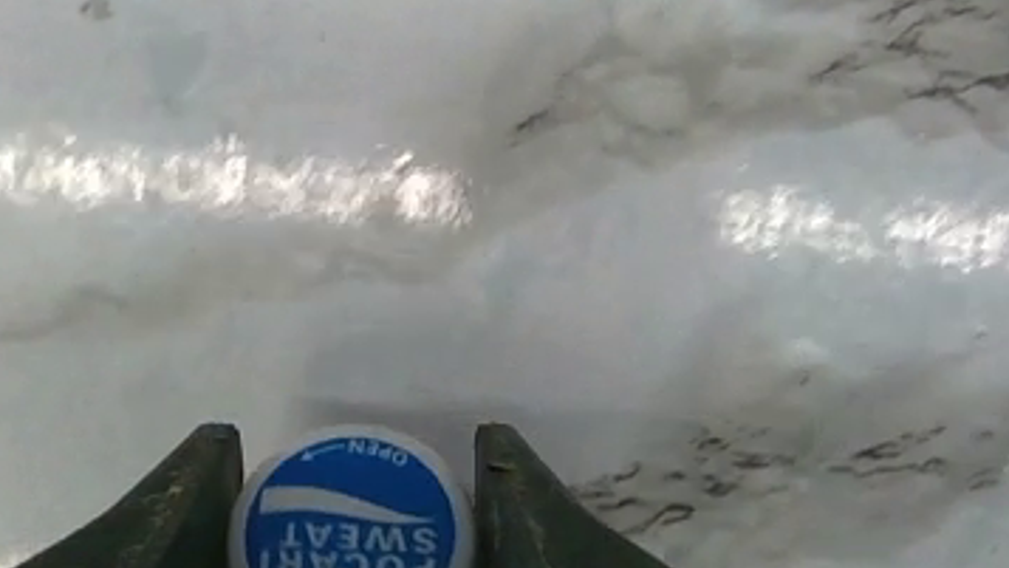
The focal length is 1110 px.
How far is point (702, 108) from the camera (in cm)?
15.4
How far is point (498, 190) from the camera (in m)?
0.160
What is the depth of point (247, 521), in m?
0.129
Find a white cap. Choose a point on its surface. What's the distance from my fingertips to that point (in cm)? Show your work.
Where the fingertips would meet: at (354, 455), depth ≈ 14.9 cm
White cap: at (351, 529), depth ≈ 12.8 cm
Forward = object depth - fingertip depth = 12.8 - 14.9 = -2.1 cm
Right of the fingertips ≈ 0.1 cm
Down from the fingertips ≈ 0.6 cm
Distance = √(forward² + right² + down²) = √((-2.1)² + 0.1² + 0.6²) = 2.2 cm
